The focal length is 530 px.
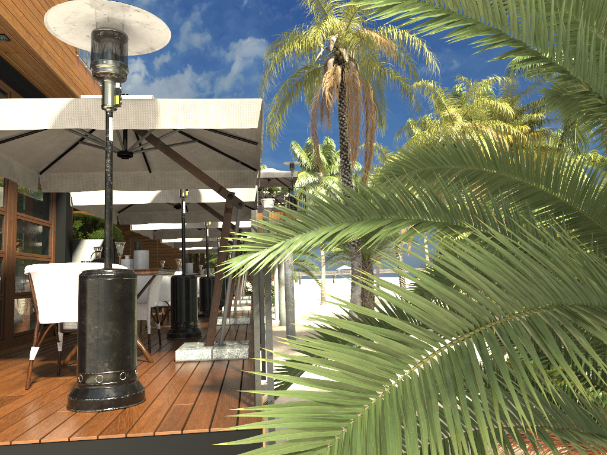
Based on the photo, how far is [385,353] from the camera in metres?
1.14

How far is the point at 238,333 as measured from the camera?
251 inches

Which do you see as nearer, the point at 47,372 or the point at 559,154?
the point at 559,154

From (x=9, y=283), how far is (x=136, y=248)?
210cm

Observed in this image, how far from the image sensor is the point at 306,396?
105 centimetres

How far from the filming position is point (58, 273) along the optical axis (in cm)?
336

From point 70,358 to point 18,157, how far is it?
6.89 ft

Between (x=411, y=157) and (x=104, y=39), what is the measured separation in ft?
6.97

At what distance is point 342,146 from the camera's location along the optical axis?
716 inches

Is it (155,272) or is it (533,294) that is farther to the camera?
(155,272)

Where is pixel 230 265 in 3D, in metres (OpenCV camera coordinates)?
(-0.35, 0.23, 2.56)

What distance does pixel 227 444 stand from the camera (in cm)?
95

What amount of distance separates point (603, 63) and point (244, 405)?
2.29 metres

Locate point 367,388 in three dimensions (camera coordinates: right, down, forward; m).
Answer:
(0.13, 0.35, 1.08)

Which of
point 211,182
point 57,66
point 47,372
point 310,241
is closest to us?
point 310,241

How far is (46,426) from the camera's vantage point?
2.43 m

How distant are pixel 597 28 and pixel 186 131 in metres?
3.57

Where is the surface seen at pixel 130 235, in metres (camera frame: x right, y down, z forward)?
(-6.64, 0.69, 20.14)

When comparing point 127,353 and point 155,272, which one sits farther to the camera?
point 155,272

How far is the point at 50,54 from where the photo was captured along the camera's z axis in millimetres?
5664

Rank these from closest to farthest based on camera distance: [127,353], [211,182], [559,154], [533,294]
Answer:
[533,294]
[127,353]
[559,154]
[211,182]

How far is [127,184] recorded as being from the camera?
19.1 ft

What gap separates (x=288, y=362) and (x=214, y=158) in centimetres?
482
